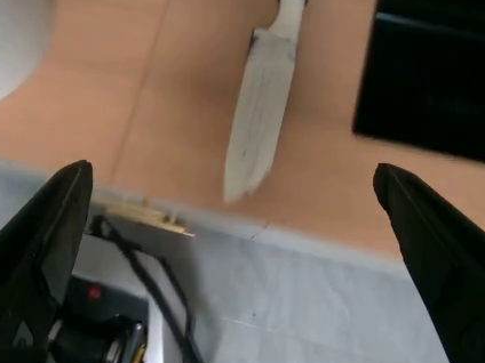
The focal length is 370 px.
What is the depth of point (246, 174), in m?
0.30
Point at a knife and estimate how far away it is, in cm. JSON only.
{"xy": [261, 95], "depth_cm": 30.5}
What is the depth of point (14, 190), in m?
1.09
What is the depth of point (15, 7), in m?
0.32
